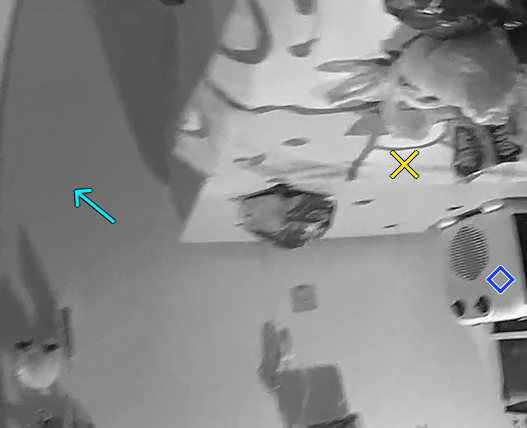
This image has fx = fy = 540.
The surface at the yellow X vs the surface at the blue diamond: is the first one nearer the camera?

yes

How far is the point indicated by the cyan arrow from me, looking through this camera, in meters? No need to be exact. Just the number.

1.11

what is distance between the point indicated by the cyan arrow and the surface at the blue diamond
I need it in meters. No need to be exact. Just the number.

0.88

